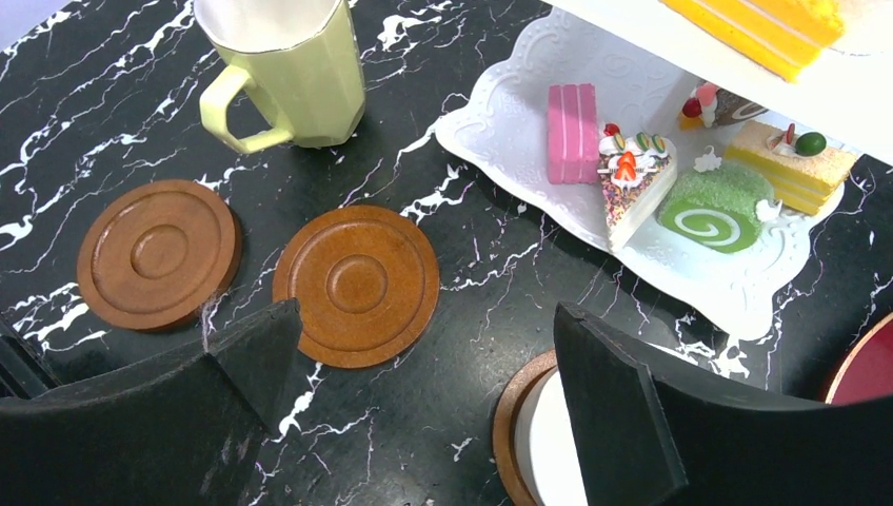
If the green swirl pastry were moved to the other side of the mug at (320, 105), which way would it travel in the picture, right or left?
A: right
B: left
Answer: B
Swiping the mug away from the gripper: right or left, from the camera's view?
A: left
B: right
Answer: A
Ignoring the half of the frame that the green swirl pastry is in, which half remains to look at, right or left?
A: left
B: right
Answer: A
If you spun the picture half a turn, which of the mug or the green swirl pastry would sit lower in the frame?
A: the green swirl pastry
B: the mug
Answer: B
